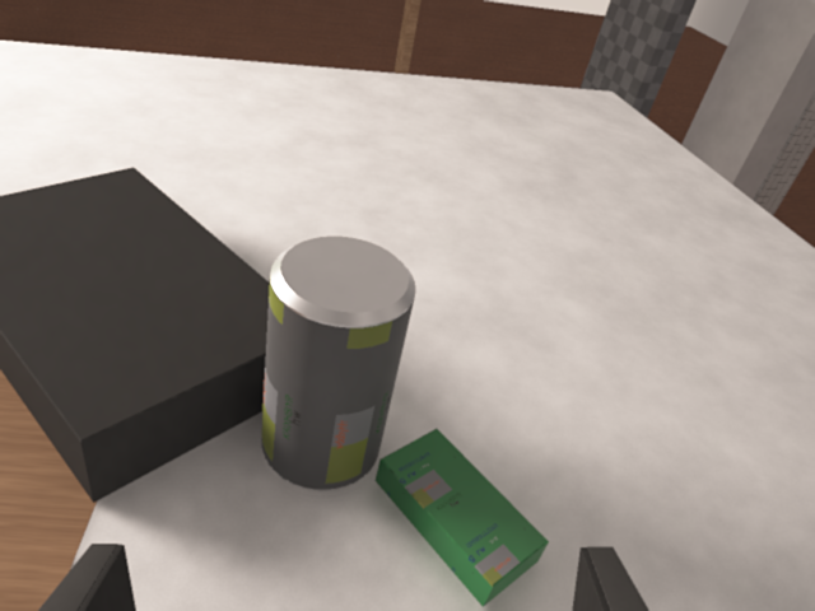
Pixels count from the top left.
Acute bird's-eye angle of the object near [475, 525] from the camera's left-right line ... 50°
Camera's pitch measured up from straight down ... 53°
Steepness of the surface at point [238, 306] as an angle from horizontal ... 0°
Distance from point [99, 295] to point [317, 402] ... 154 mm
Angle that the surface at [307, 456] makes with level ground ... 90°
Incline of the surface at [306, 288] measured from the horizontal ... 0°
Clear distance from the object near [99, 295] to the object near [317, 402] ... 6 mm
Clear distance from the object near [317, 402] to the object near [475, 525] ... 5 mm
